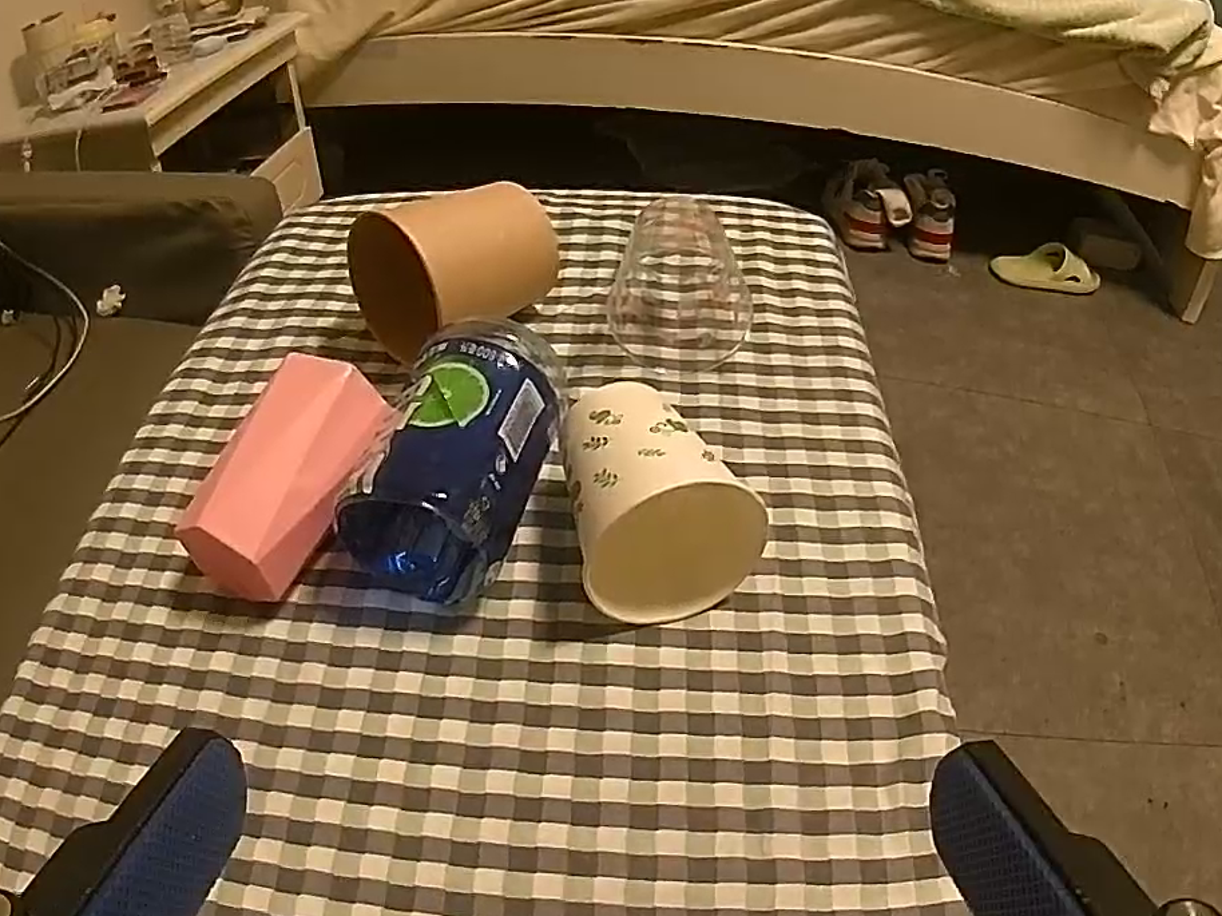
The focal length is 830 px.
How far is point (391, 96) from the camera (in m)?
1.376
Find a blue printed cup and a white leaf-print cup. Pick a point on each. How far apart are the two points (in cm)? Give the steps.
Blue printed cup: pixel (460, 482), depth ≈ 29.8 cm
White leaf-print cup: pixel (661, 502), depth ≈ 28.1 cm
Gap across the image ≈ 7.2 cm
Depth gap = 29.8 - 28.1 = 1.7 cm
Distance = sqrt(gap across the image^2 + depth gap^2) = sqrt(7.2^2 + 1.7^2) = 7.4 cm
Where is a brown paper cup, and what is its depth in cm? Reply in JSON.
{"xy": [453, 268], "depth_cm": 38.4}
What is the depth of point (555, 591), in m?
0.335
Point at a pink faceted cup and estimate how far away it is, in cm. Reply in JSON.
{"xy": [286, 495], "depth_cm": 31.1}
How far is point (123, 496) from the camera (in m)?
0.369
